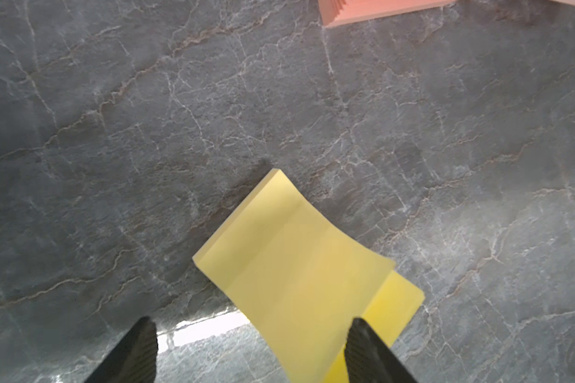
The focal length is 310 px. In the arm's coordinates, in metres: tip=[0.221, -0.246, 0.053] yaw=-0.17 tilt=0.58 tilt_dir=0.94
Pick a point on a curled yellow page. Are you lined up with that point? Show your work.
Curled yellow page: at (287, 237)
Spot straight below the gripper: (221, 291)
Gap right in the picture ~ 0.028 m
Gap up in the picture ~ 0.020 m
Picture right, in the arm's axes = (cos(yaw), sin(yaw)) = (cos(-0.17), sin(-0.17)) = (0.986, -0.169)
Picture up, in the arm's axes = (-sin(yaw), cos(yaw)) = (0.169, 0.986)
Move = gap right * picture right + gap up * picture up = 0.028 * (0.986, -0.169) + 0.020 * (0.169, 0.986) = (0.031, 0.015) m
New position = tip + move = (0.221, -0.246) + (0.031, 0.015) = (0.252, -0.231) m
Distance to move = sqrt(0.031**2 + 0.015**2) = 0.034 m
Lined up (within 0.02 m)? 0.034 >= 0.02, so no
